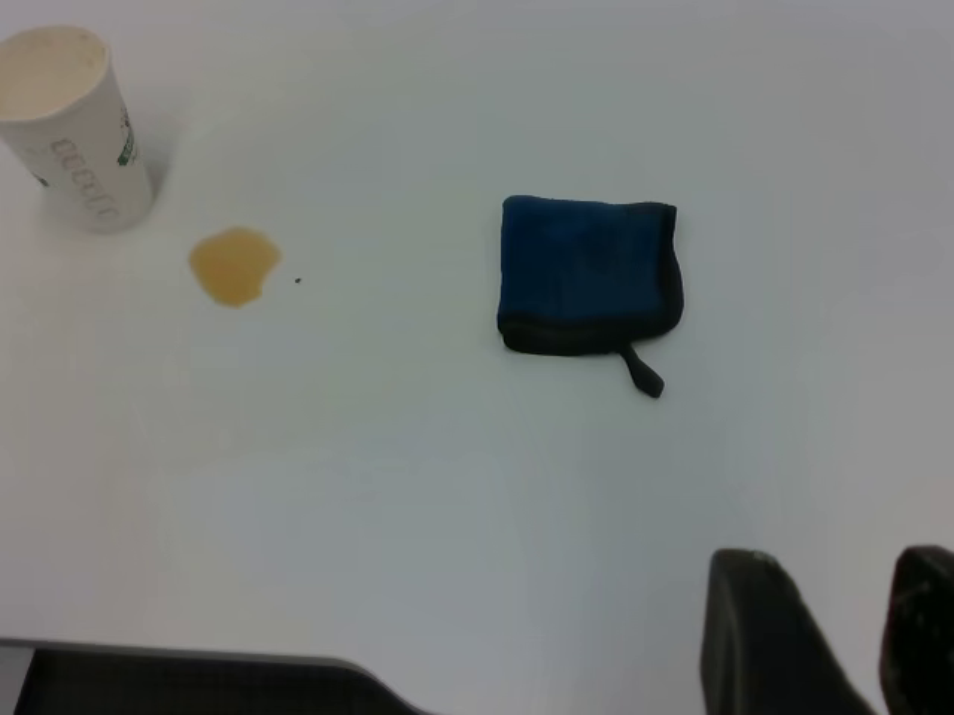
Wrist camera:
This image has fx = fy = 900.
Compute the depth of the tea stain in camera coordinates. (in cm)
61.5 centimetres

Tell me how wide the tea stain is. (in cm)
5.7 centimetres

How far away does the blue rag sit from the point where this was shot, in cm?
56.8 centimetres

